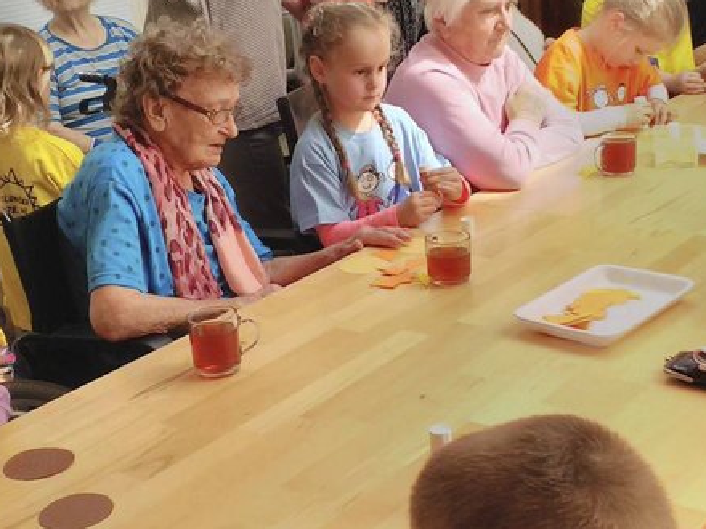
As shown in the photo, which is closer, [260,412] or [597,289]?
[260,412]

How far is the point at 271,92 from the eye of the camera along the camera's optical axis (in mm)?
3549

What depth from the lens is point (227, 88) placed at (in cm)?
248

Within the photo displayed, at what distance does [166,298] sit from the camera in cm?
241

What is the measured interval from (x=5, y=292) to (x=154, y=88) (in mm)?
777

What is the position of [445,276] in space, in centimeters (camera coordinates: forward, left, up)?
(233, -18, -2)

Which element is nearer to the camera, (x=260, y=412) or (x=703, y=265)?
(x=260, y=412)

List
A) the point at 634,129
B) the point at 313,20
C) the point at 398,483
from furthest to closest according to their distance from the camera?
the point at 634,129
the point at 313,20
the point at 398,483

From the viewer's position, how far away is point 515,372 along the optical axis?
1936 millimetres

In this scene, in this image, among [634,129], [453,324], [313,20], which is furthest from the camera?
[634,129]

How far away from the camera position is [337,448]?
1.75 meters

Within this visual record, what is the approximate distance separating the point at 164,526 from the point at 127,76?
1.21m

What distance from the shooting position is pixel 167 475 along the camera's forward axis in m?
1.71

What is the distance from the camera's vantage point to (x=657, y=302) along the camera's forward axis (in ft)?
7.08

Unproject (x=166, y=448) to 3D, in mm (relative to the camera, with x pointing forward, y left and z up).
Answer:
(1786, 272, -268)

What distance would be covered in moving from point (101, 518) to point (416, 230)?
124cm

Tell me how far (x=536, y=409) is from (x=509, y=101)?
1.76 m

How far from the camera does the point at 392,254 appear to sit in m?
2.54

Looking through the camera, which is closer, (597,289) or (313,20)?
(597,289)

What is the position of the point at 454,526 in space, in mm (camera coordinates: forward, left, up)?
(1026, -86, -221)

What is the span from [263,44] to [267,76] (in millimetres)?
94

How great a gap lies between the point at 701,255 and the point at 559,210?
422 millimetres

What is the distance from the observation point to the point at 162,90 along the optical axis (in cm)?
247
